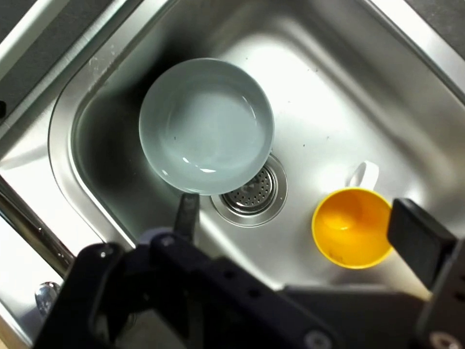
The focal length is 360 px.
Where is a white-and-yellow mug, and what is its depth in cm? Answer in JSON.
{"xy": [351, 228], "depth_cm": 50.5}
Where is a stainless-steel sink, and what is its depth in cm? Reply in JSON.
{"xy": [430, 160], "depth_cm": 46.8}
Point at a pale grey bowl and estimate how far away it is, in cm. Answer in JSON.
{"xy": [206, 125], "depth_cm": 52.2}
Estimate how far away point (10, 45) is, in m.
0.336
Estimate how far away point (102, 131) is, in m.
0.444
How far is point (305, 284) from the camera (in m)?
0.527
